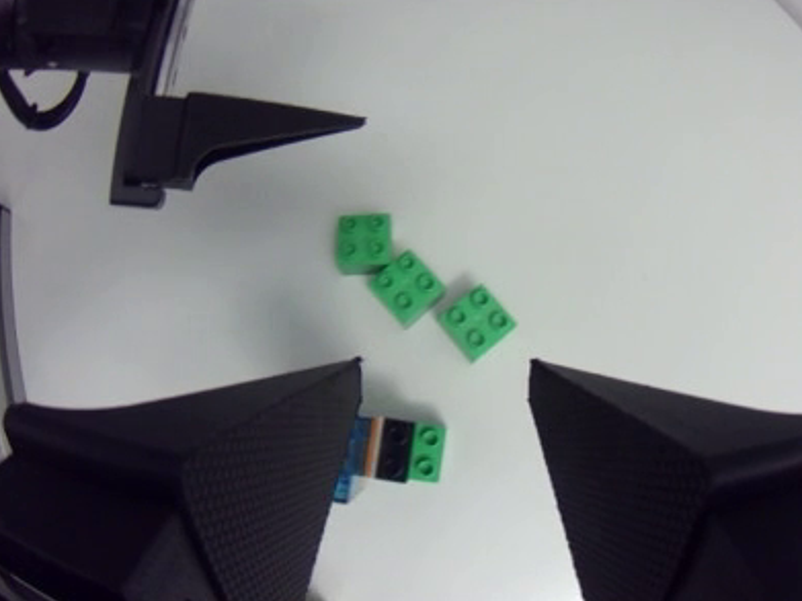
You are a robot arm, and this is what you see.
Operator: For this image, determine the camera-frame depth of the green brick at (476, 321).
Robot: approx. 25.3 cm
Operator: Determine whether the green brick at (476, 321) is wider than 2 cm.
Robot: yep
